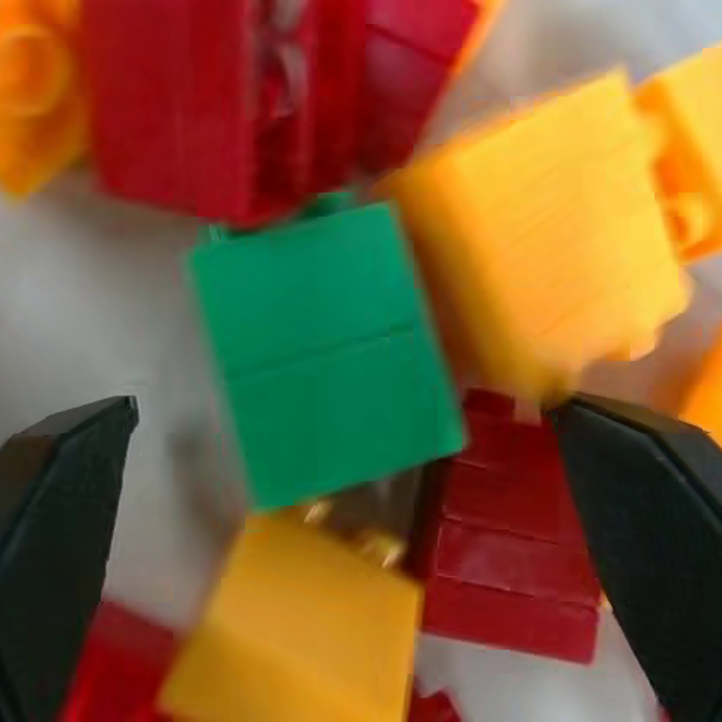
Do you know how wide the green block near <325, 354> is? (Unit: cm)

3.3 centimeters.

